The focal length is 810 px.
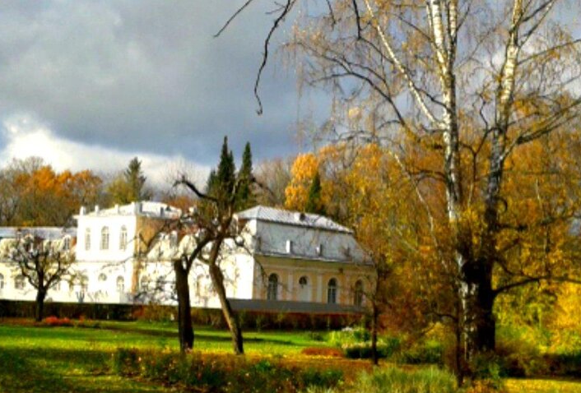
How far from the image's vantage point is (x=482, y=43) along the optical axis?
50.5 ft

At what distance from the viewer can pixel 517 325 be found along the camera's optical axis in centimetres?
2363

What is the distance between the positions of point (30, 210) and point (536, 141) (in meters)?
58.5

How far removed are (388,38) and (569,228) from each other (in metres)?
10.7

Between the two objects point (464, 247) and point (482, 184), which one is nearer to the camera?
point (464, 247)

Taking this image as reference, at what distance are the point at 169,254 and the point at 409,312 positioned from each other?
1116 inches

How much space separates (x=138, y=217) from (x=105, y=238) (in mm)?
4189

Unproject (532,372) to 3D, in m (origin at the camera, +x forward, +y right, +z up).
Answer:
(19.14, 5.81, -4.23)

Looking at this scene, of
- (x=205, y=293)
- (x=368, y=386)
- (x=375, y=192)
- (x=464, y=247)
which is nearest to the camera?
(x=368, y=386)

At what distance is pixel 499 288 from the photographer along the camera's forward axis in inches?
609

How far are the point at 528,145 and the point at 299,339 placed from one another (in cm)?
1320

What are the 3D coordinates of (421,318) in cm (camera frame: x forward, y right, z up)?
(1607, 262, -244)

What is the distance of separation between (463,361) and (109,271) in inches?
1603

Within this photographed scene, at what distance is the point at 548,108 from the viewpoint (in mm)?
14826

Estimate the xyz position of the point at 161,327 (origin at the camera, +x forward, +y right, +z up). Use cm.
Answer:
(3641, -571, -584)

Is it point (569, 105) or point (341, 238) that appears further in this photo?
point (341, 238)

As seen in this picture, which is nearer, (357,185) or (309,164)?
(357,185)

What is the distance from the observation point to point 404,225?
17646 millimetres

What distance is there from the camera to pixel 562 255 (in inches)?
759

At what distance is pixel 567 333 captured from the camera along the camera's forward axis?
20440 millimetres

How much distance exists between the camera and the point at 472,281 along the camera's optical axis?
14.9 metres

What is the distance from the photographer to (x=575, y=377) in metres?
19.3

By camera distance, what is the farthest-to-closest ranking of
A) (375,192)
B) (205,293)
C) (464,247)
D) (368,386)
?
(205,293)
(375,192)
(464,247)
(368,386)
